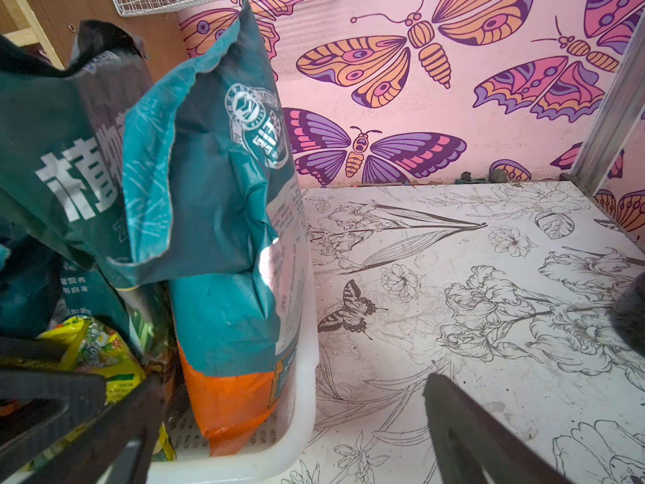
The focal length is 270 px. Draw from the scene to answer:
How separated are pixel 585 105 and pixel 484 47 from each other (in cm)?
19.4

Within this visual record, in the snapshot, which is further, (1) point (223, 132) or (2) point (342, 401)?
(2) point (342, 401)

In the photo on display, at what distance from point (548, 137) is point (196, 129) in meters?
0.63

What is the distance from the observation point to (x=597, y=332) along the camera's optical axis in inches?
12.51

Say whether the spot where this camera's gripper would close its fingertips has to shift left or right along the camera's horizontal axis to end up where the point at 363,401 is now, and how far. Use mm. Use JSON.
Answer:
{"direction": "right", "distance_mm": 49}

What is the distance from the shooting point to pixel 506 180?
54.9 cm

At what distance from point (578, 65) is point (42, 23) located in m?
0.71

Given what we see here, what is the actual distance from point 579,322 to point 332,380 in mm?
275

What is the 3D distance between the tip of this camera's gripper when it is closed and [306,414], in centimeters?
10.1

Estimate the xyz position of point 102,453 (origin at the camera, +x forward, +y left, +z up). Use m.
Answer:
(0.062, 0.054, -0.049)

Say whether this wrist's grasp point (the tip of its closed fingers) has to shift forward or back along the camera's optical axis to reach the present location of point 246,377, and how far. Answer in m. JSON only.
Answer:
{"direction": "forward", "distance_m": 0.067}

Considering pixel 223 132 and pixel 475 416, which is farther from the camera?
pixel 223 132

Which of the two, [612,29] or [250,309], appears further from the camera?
[612,29]

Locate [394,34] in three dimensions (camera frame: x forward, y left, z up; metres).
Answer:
(0.459, -0.117, 0.320)

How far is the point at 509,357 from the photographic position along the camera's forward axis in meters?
0.30

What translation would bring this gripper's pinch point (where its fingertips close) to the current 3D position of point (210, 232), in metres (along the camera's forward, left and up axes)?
(0.020, 0.040, 0.053)

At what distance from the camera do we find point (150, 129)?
0.10m

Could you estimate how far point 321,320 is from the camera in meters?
0.35

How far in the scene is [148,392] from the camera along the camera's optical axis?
8.3 cm

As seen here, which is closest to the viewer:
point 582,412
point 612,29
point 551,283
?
point 582,412

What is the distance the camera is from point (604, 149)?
0.50 m

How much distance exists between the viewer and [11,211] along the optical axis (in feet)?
0.32

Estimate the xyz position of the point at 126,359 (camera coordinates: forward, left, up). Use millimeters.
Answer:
(152, 118, -66)

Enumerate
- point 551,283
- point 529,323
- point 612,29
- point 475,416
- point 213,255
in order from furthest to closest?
point 612,29 > point 551,283 > point 529,323 > point 213,255 > point 475,416

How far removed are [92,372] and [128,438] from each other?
11.2 cm

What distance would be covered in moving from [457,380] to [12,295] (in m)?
0.36

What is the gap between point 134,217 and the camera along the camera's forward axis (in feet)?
0.31
